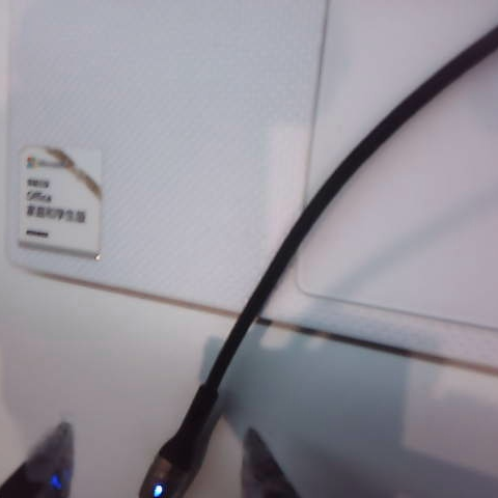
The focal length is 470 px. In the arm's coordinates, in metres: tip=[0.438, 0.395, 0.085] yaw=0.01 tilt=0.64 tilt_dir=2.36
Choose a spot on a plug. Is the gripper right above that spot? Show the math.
Plug: pixel (174, 468)
Going straight down, the gripper lands at: (224, 378)
Error right in the picture ~ -0.012 m
Error up in the picture ~ -0.026 m
Picture right, in the arm's axes = (cos(yaw), sin(yaw)) = (cos(0.01), sin(0.01)) = (1.000, 0.010)
Picture up, in the arm's axes = (-sin(yaw), cos(yaw)) = (-0.010, 1.000)
Move = error right * picture right + error up * picture up = -0.012 * (1.000, 0.010) + (-0.026) * (-0.010, 1.000) = (-0.012, -0.026) m
Target = tip + move = (0.438, 0.395) + (-0.012, -0.026) = (0.426, 0.369) m
Distance to move = sqrt((-0.012)**2 + (-0.026)**2) = 0.029 m
Lined up (within 0.02 m)? 0.029 >= 0.02, so no
